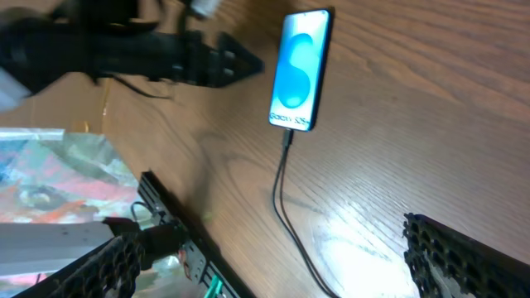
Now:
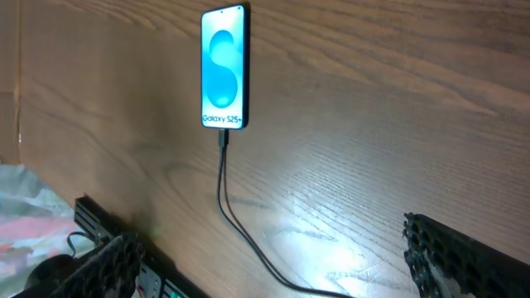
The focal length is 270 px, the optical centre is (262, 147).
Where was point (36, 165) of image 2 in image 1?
[114, 137]
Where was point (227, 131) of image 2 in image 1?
[292, 131]
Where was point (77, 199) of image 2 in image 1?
[143, 173]
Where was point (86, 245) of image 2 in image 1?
[144, 214]
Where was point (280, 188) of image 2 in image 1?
[337, 196]
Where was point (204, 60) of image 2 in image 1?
[280, 60]
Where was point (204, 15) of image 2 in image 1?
[287, 17]
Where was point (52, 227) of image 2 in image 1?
[116, 193]
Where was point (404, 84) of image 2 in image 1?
[499, 108]
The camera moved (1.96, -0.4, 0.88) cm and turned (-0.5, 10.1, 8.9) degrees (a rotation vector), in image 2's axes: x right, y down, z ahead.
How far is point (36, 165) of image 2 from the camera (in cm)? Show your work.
Same point in image 1: (114, 137)
Lens distortion: small
Without the rotation = (114, 137) rotated by (0.5, -10.1, -8.9) degrees = (45, 163)
Shift in x = 45 − 36 = 9 px, too small to triangulate
Estimated depth ≈ 72.0 cm
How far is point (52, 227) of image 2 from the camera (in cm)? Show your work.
Same point in image 1: (116, 193)
Lens distortion: small
Without the rotation = (116, 193) rotated by (0.5, -10.1, -8.9) degrees = (58, 225)
Shift in x = 58 − 52 = 6 px, too small to triangulate
Estimated depth ≈ 94.4 cm
